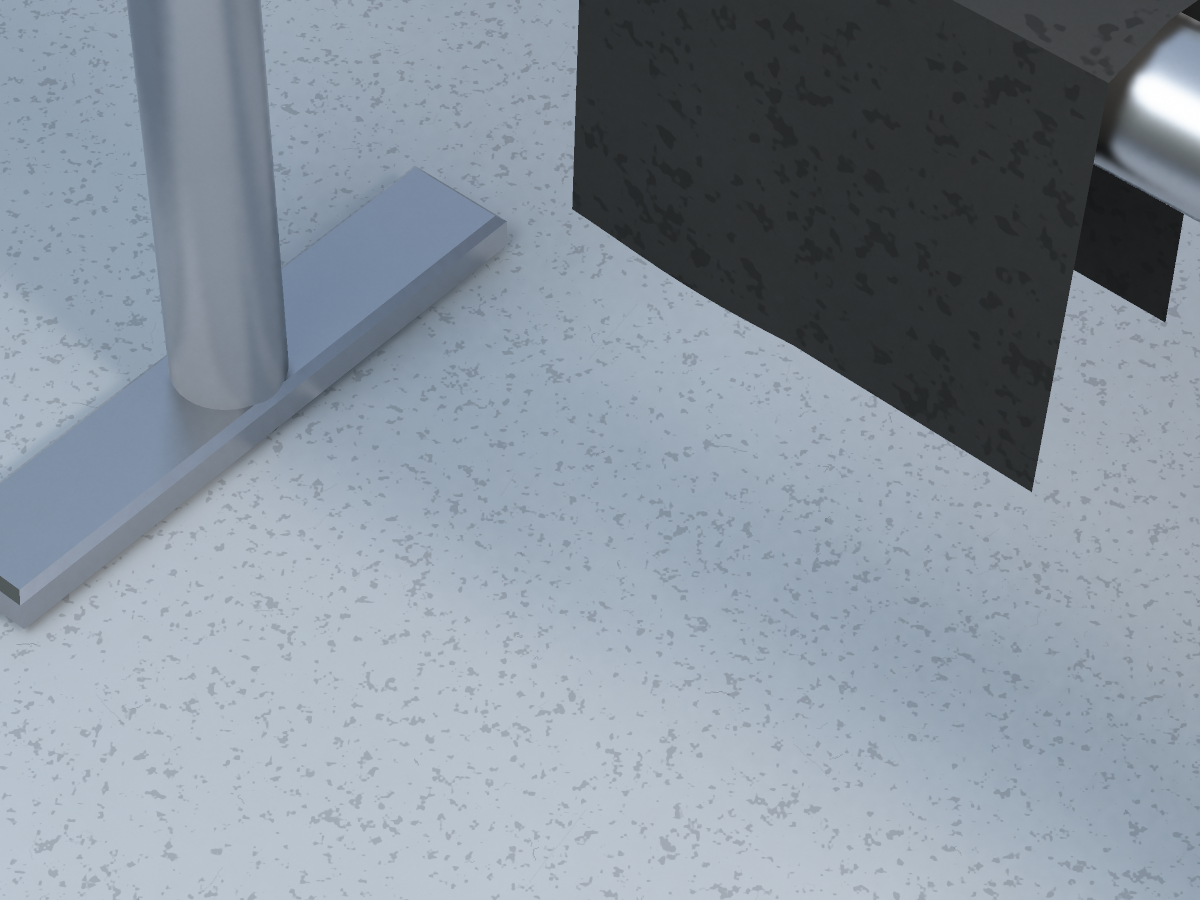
Taking depth into account, what's the distance between the point at (239, 101) and the point at (102, 264)?
0.125 m.

Of the point at (606, 59) and the point at (256, 109), which has the smaller depth?
The point at (606, 59).

ok so the point at (133, 94) and the point at (239, 101), which one is further away from the camera in this shot
The point at (133, 94).

From the camera, how far is the point at (102, 264)?
0.842 m.

